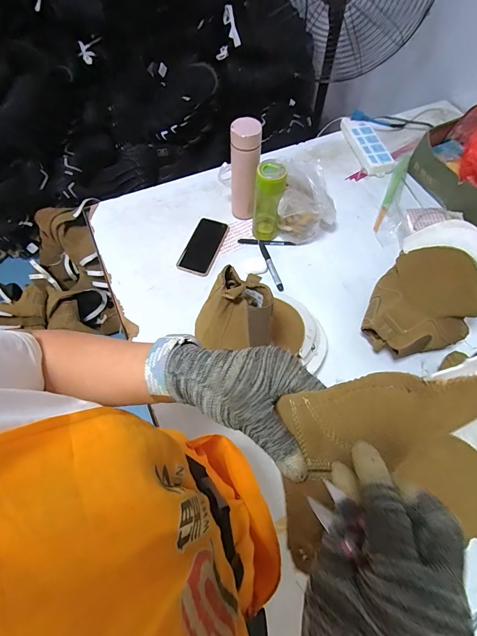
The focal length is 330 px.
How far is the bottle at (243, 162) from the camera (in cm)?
75.7
